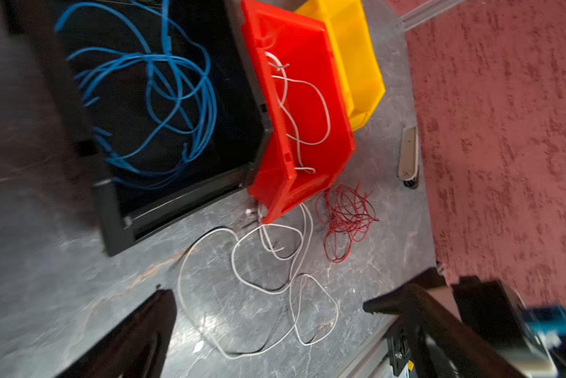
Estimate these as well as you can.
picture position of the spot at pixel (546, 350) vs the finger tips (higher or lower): lower
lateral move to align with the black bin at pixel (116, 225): 3.7 inches to the left
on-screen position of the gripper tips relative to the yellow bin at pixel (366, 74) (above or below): below
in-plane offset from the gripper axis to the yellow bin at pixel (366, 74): 4.8 inches to the right / 1.4 inches up
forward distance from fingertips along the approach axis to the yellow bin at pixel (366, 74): 13.0 inches
